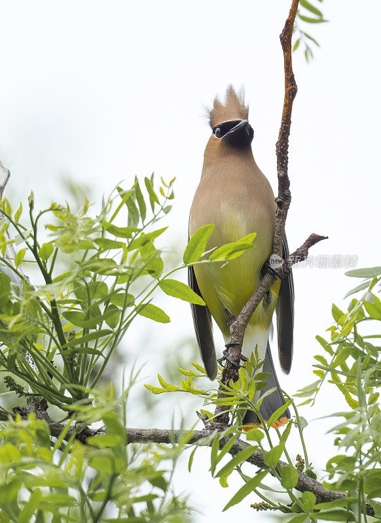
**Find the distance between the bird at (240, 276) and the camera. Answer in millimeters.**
403mm, roughly.

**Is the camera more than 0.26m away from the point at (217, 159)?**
yes

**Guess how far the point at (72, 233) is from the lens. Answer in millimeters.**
It's about 235mm away.

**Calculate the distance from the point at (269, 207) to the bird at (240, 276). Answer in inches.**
Just about 1.3in.

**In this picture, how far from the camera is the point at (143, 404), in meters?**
About 0.410m from the camera.

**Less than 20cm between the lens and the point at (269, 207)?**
no

